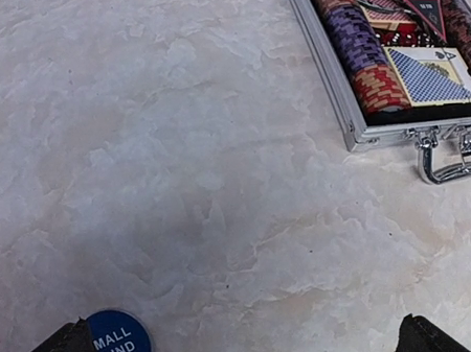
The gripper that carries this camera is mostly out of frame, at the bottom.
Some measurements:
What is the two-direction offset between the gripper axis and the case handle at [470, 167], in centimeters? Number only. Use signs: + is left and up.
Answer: [-18.9, -3.3]
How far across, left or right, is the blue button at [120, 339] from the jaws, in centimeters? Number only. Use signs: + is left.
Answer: 7.4
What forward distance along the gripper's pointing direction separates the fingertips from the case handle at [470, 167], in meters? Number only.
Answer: 0.172
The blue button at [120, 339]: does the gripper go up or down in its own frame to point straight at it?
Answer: down
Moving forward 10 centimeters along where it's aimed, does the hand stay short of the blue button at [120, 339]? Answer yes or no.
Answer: No
